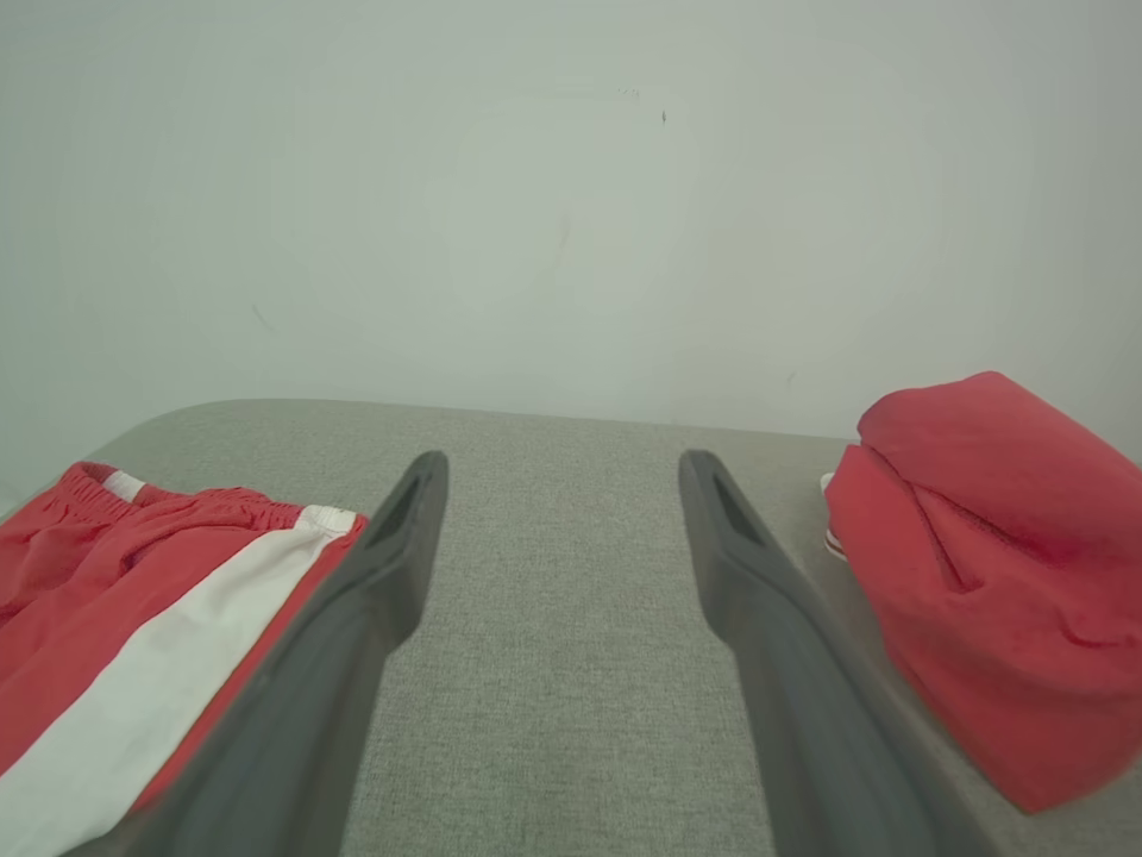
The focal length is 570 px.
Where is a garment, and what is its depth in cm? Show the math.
Position in the image: (1055, 593)
Endpoints: (904, 674), (1133, 465)
Size in the image = sqrt((1133 - 904)**2 + (674 - 465)**2) = 310 px
Actual size ~ 12.5 cm
Depth = focal length * actual size / size in the image = 570 * 12.5 / 310 = 23.0 cm
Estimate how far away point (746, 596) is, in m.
0.076
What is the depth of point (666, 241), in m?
0.588
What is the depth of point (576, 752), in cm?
21.3
